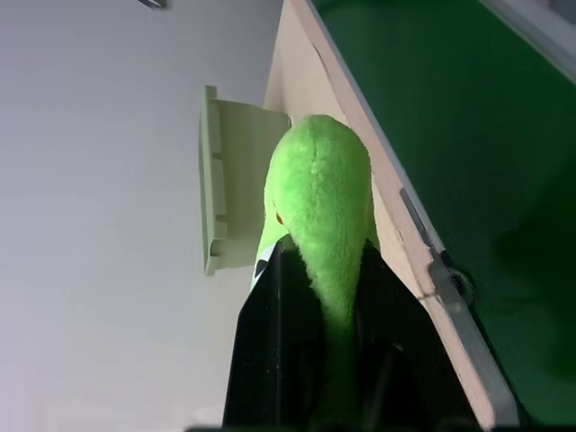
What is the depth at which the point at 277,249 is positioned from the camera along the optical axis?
73 millimetres

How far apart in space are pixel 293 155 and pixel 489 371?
0.381 ft

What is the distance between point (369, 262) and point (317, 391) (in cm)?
2.6

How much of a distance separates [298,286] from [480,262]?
12.1cm

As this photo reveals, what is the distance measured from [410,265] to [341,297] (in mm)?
198

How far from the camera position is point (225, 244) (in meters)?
0.45

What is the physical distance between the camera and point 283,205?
3.05 inches

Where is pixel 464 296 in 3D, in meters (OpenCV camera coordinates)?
(0.076, 0.034, 0.152)

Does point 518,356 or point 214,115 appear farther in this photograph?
point 214,115

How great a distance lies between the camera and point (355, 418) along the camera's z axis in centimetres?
6.2

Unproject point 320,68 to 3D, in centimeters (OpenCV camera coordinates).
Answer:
(4.1, -18.4, 43.6)

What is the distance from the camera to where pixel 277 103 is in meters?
0.66

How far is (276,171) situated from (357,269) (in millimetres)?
30

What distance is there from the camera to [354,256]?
0.228ft

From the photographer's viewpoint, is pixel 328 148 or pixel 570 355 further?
pixel 570 355

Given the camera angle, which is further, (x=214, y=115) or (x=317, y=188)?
(x=214, y=115)

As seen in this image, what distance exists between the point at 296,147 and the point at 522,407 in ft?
0.42

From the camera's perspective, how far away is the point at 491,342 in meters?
0.14

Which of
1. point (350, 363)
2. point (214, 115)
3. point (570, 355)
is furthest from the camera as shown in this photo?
point (214, 115)

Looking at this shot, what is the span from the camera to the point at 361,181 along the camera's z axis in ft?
0.26

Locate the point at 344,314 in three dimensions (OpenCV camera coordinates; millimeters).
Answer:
(10, 18, 65)

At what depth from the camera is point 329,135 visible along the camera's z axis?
0.08 meters

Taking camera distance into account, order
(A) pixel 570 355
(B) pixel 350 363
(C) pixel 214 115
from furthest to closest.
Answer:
1. (C) pixel 214 115
2. (A) pixel 570 355
3. (B) pixel 350 363
